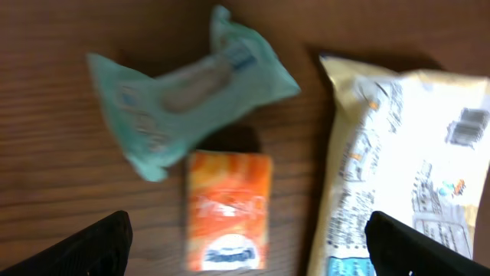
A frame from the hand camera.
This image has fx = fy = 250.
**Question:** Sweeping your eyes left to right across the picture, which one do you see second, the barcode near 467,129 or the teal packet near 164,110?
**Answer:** the barcode

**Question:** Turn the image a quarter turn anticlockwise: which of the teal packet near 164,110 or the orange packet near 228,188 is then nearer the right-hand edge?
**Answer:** the orange packet

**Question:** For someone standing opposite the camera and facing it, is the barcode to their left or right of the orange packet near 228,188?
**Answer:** left

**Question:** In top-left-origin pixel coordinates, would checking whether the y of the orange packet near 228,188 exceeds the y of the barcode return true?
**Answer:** yes

